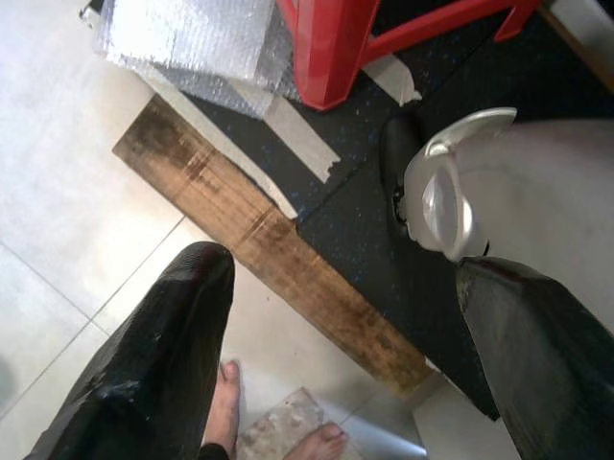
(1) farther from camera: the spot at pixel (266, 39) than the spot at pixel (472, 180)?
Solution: Yes
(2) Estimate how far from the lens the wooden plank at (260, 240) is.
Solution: 68.6 cm
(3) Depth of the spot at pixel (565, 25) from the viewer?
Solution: 56.0 cm
